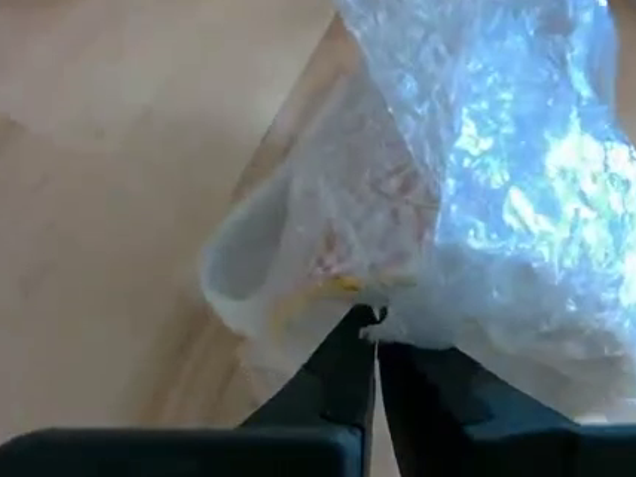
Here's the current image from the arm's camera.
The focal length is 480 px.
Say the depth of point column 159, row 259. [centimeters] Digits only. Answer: 13.9
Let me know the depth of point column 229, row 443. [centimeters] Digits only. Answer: 3.5
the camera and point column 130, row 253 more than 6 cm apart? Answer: Yes.
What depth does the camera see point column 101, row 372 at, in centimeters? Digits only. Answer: 12.5
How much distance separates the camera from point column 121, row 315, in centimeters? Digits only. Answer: 13.1
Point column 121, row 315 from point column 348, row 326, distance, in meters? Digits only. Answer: 0.071
